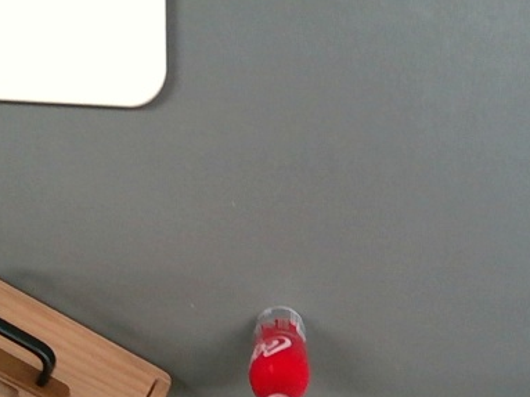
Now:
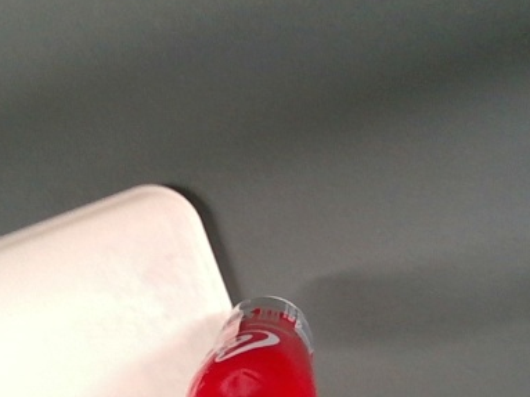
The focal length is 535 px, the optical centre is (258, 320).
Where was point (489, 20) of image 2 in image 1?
out of view
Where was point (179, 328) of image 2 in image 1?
out of view
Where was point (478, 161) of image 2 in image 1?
out of view
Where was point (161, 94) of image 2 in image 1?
out of view
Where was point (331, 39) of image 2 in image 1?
out of view
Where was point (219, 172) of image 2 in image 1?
out of view
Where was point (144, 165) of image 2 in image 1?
out of view
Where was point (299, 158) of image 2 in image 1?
out of view
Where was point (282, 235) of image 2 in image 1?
out of view
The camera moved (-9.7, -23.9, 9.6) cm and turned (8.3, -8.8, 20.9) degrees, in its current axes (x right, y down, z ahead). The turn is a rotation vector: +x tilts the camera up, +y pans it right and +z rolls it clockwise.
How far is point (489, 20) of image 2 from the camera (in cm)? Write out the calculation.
Match in image 1: out of view, so can't triangulate
Depth by eye ≈ 32.9 cm
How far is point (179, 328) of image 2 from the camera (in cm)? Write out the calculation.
Match in image 1: out of view, so can't triangulate
Depth by eye ≈ 38.5 cm
